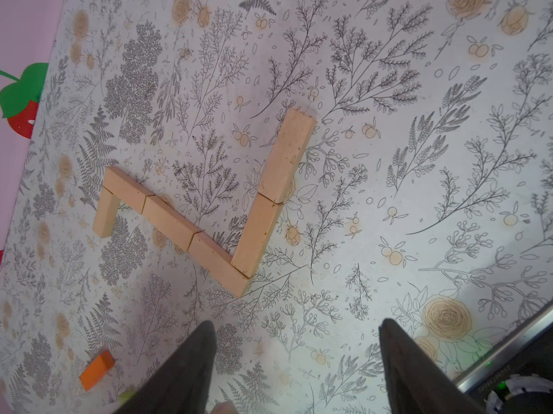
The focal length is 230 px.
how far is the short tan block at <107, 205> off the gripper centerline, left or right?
Around 29.0 cm left.

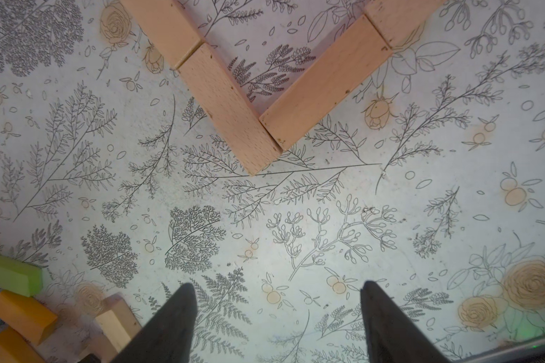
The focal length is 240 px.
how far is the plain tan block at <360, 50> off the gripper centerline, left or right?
Around 5.1 cm right.

